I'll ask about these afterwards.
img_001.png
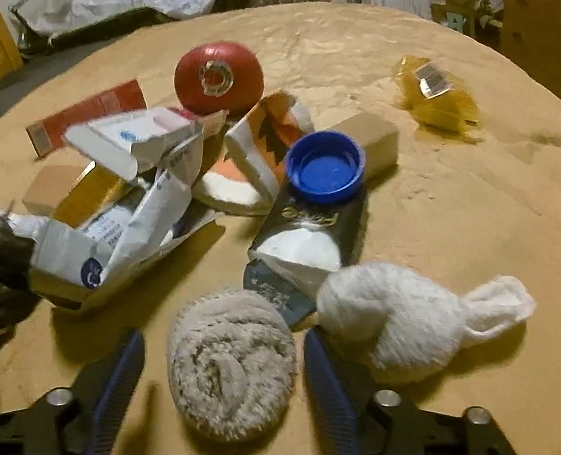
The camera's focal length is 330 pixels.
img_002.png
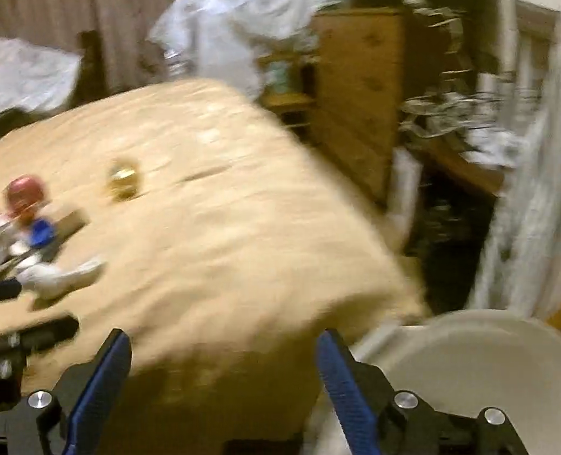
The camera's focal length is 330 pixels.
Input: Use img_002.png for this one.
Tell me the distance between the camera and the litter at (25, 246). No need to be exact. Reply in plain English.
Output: That's 34cm.
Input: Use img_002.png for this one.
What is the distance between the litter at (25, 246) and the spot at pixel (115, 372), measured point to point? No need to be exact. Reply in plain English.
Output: Best guess: 38cm.
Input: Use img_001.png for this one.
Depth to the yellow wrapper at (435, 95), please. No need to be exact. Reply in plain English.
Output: The yellow wrapper at (435, 95) sits about 22cm away.
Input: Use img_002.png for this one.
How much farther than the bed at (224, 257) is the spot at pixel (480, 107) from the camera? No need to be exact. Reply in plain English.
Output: That's about 59cm.
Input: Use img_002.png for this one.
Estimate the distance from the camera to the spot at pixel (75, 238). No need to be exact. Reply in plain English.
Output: Depth: 36cm.
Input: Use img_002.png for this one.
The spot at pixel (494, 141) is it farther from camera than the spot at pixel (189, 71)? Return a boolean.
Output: false
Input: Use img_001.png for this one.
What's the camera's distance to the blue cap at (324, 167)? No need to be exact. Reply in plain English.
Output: 15cm.
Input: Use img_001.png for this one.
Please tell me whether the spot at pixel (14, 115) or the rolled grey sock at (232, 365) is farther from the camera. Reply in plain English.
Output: The farther one is the spot at pixel (14, 115).
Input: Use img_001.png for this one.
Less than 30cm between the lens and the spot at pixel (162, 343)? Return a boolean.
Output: true
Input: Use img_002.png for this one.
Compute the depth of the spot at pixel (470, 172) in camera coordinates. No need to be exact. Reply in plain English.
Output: 75cm or so.
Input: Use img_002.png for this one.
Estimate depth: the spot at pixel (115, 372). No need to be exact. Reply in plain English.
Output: The camera is 9cm from the spot at pixel (115, 372).
